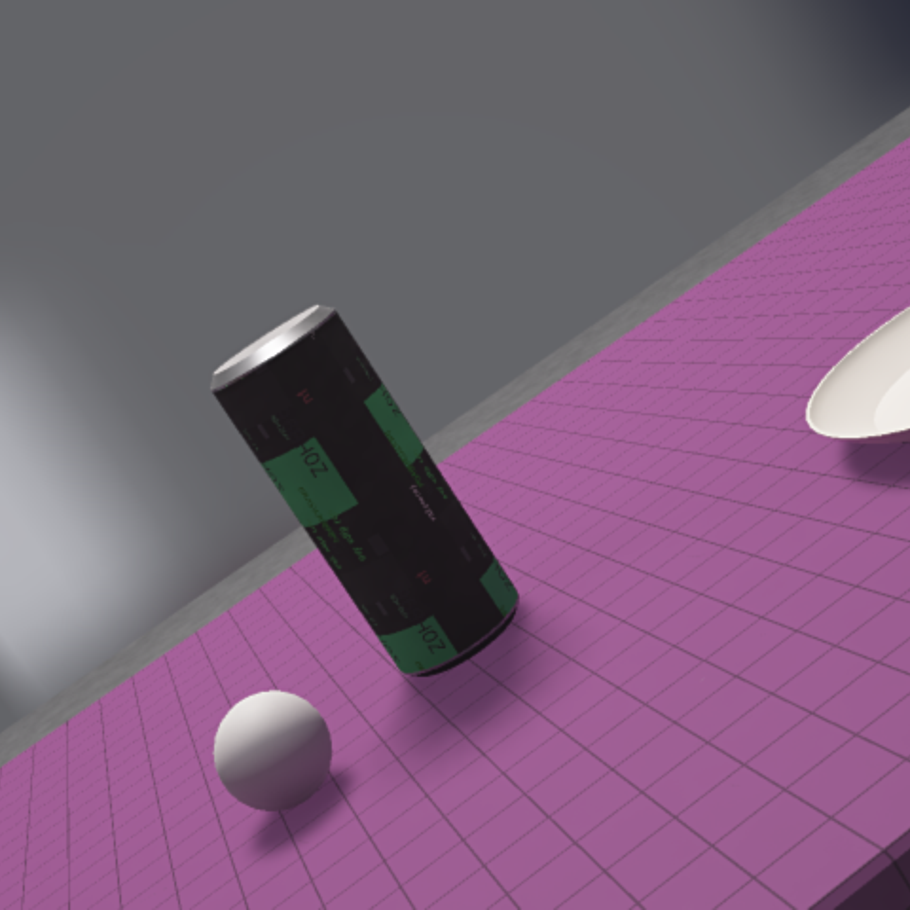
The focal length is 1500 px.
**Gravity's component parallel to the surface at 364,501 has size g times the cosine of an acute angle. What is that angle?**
roughly 0°

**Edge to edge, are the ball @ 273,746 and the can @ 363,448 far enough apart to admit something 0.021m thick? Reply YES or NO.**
YES

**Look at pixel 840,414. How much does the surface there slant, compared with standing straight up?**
roughly 56°

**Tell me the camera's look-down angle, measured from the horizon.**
roughly 11°

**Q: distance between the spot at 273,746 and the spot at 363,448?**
roughly 0.106m

